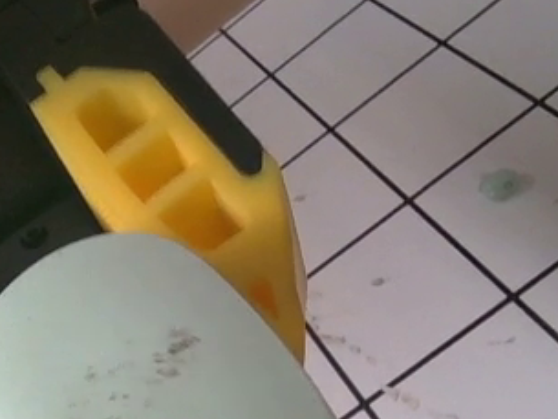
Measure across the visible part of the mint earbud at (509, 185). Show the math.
Physical size ≈ 2.8 cm
Opposite edges: (480, 185), (529, 185)
Size in the image = 529 - 480 = 49 px
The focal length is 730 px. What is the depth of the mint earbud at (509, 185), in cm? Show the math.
Depth = focal length × physical size / size in the image = 730 × 2.8 / 49 = 41.7 cm
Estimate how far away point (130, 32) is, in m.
0.12
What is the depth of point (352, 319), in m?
0.44
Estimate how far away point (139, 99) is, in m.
0.12
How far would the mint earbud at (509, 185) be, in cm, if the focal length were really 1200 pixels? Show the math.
Depth = focal length × physical size / size in the image = 1200 × 2.8 / 49 = 68.6 cm
